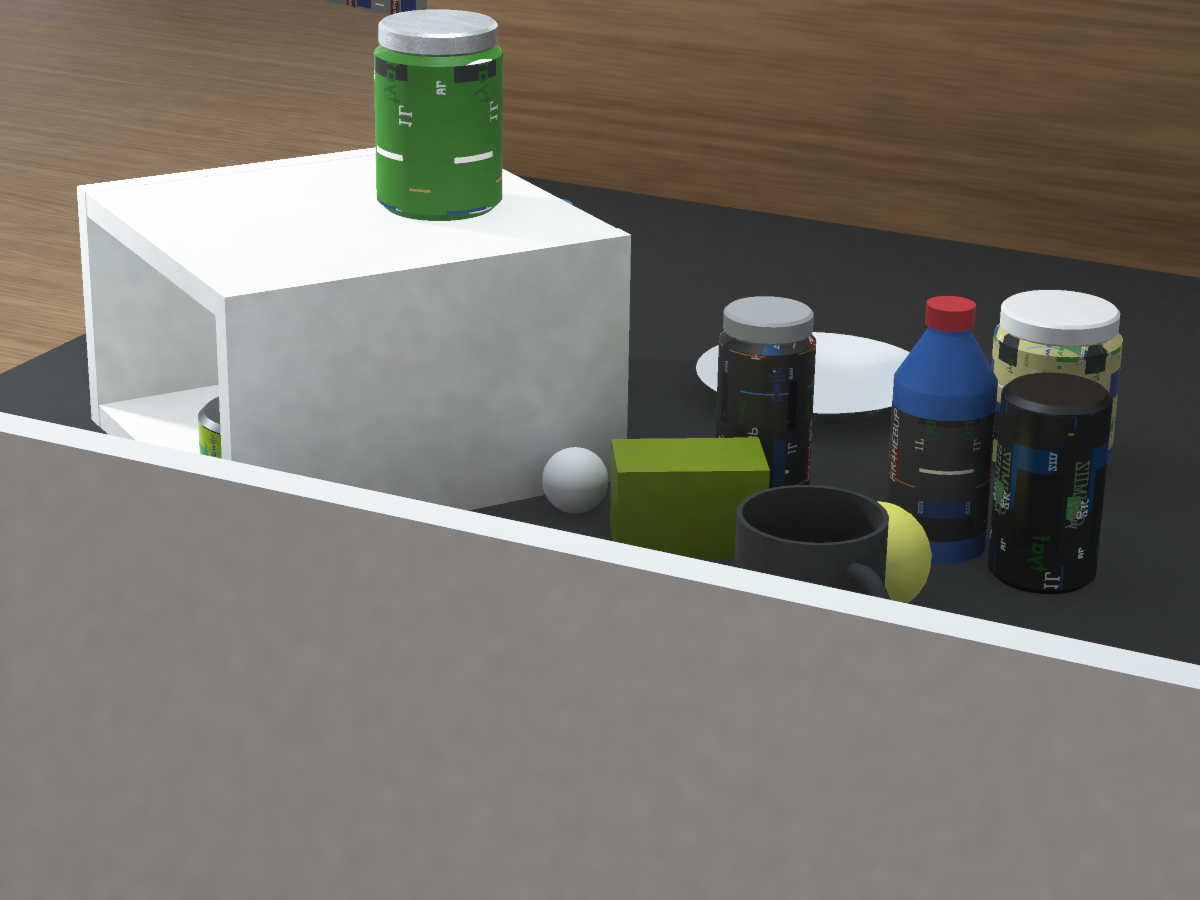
(1) camera to the jar at x=769, y=382 distance pls
Solution: 1.61 metres.
(2) Tell me the distance between the bottle at x=944, y=433 and the can at x=1049, y=482.
Solution: 0.07 metres.
(3) I want to know how far the can at x=1049, y=482 is from the camera.
Solution: 1.52 metres.
(4) Nearer to camera: the bottle at x=944, y=433, or the point at x=1123, y=671?
Solution: The point at x=1123, y=671.
(5) How far from the camera would you say the ball at x=575, y=480 is?
Solution: 1.63 metres.
(6) The point at x=335, y=805 — depth?
Solution: 1.18 metres.
(7) How far into the scene is the point at x=999, y=515, counting from the camera?
Solution: 1.55 metres.
(8) What's the camera depth reading for the point at x=473, y=116?
Solution: 1.65 metres.
